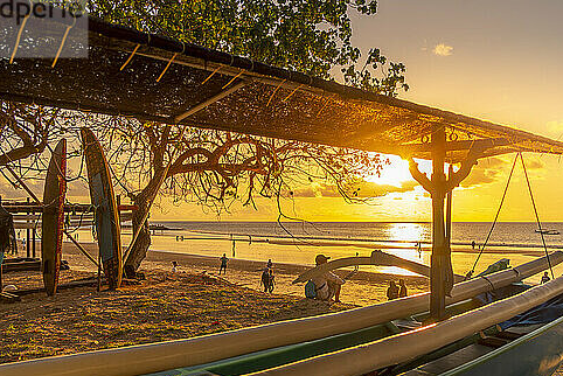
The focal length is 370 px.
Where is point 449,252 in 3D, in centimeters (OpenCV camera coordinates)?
(155, 61, 352)

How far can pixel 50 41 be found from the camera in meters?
1.71

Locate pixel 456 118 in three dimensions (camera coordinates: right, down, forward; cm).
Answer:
(156, -62, 346)

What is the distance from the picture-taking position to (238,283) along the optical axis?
17119 millimetres

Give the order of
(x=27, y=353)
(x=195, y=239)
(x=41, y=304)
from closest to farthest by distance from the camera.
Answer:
1. (x=27, y=353)
2. (x=41, y=304)
3. (x=195, y=239)

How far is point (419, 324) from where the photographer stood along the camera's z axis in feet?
13.6

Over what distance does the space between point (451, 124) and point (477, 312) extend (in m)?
1.69

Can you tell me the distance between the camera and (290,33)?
9.59 metres

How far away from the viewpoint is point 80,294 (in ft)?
26.8

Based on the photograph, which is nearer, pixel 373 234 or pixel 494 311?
pixel 494 311

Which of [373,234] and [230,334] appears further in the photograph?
[373,234]

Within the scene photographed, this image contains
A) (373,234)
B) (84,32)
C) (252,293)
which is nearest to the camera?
(84,32)

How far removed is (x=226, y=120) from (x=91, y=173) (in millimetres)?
6953

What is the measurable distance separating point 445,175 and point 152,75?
285 cm

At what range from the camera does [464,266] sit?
91.1 ft

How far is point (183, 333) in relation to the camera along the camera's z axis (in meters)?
5.69

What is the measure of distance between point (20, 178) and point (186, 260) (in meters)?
25.1

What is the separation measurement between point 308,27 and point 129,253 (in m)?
7.73

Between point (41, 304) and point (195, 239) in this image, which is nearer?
point (41, 304)

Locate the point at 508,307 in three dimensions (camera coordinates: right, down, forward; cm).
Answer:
(208, 110, 349)

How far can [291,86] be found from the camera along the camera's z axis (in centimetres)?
250

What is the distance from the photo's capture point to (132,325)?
601cm

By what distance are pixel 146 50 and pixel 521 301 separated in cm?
396
